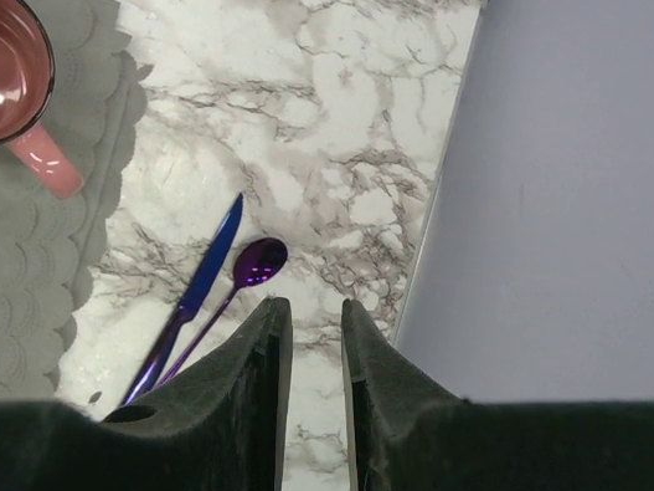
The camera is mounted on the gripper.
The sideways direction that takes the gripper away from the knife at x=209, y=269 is right.
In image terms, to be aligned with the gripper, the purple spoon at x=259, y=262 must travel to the right.
